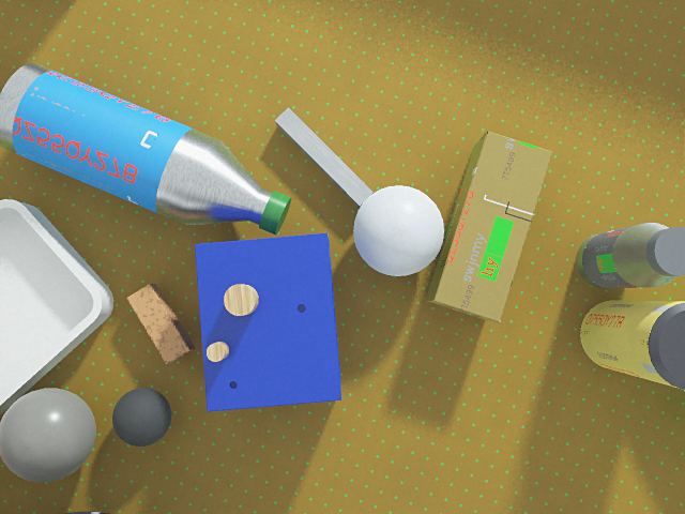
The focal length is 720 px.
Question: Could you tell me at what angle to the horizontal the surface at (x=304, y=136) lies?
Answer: 0°.

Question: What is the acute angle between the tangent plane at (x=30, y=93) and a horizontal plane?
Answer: 15°.

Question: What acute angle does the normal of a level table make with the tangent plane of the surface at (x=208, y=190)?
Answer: 62°.

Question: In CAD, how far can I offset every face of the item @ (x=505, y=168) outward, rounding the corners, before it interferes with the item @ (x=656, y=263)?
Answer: 2 in.

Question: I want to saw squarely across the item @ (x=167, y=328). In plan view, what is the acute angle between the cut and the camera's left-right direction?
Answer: 32°.

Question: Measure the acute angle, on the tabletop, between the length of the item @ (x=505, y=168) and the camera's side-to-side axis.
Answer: 72°.

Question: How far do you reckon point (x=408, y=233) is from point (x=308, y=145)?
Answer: 4 in.

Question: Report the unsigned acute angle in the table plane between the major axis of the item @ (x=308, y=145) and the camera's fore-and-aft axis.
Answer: 45°.

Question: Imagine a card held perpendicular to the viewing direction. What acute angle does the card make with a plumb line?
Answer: 87°.

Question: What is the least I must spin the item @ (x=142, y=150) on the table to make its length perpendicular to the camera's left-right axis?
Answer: 68°.

